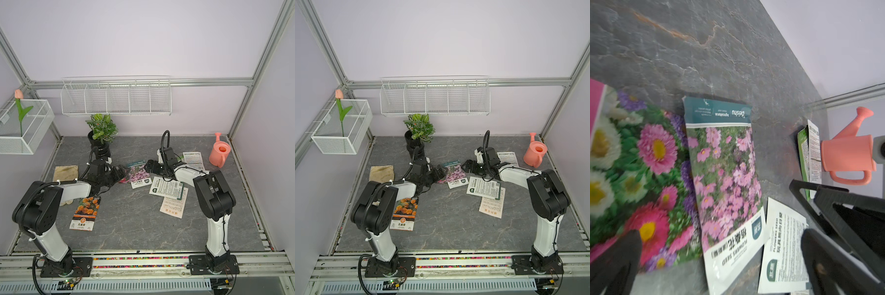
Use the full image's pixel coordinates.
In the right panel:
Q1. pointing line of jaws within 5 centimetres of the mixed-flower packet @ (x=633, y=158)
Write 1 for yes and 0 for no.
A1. 0

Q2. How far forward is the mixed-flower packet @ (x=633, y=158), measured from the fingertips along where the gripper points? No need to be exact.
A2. approx. 4 centimetres

